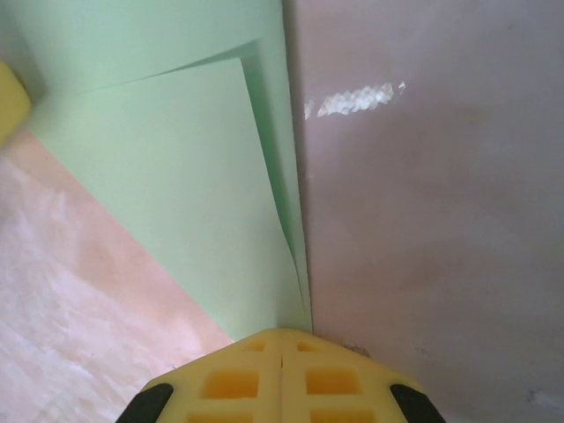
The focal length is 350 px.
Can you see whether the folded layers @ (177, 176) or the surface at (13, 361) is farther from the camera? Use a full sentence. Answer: Looking at the folded layers @ (177, 176) and the surface at (13, 361), the one further back is the surface at (13, 361).
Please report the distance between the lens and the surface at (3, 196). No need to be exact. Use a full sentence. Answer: The picture puts the surface at (3, 196) at a depth of 130 mm.
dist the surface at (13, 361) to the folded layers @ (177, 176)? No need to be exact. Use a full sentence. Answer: The segment joining the surface at (13, 361) and the folded layers @ (177, 176) has a length of 181 mm.
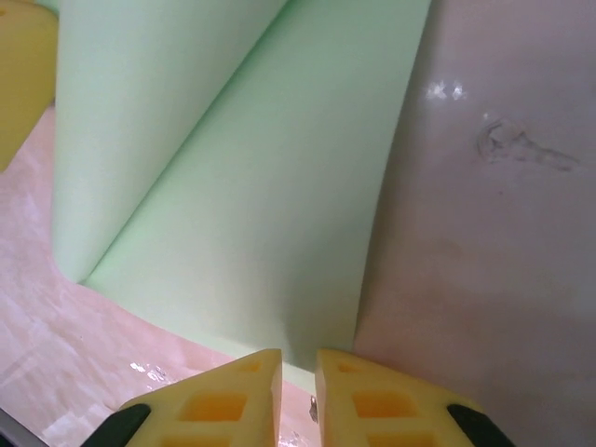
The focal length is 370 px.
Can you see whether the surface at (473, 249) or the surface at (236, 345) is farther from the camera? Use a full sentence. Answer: Looking at the surface at (473, 249) and the surface at (236, 345), the one further back is the surface at (236, 345).
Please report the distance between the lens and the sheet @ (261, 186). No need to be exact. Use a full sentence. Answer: The picture puts the sheet @ (261, 186) at a depth of 81 mm.
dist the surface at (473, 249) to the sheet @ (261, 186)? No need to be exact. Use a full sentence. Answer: The segment joining the surface at (473, 249) and the sheet @ (261, 186) has a length of 44 mm.
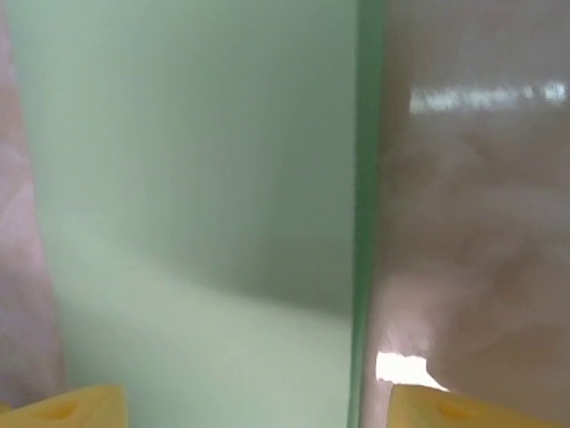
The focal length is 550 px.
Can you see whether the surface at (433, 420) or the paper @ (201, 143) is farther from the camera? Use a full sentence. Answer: Looking at the surface at (433, 420) and the paper @ (201, 143), the one further back is the paper @ (201, 143).
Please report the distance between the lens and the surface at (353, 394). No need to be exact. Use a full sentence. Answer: The picture puts the surface at (353, 394) at a depth of 111 mm.
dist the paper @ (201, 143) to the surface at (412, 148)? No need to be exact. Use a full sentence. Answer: The segment joining the paper @ (201, 143) and the surface at (412, 148) has a length of 44 mm.
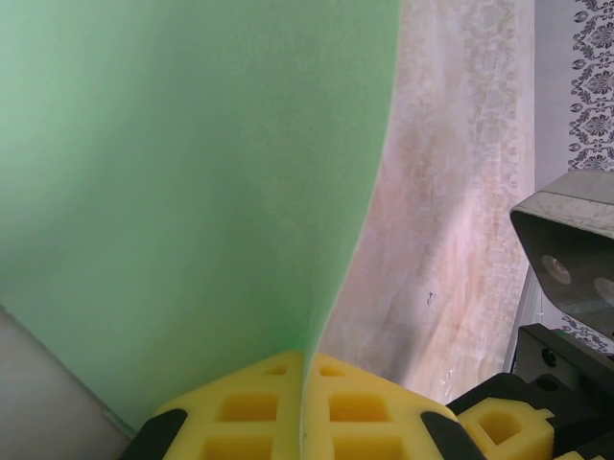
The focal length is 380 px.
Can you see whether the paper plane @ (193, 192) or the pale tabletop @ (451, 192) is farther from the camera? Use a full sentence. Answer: Looking at the paper plane @ (193, 192) and the pale tabletop @ (451, 192), the one further back is the pale tabletop.
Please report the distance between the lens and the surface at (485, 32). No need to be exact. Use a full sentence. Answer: The picture puts the surface at (485, 32) at a depth of 265 mm.
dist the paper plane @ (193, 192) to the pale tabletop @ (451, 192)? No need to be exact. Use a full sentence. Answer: The segment joining the paper plane @ (193, 192) and the pale tabletop @ (451, 192) has a length of 179 mm.
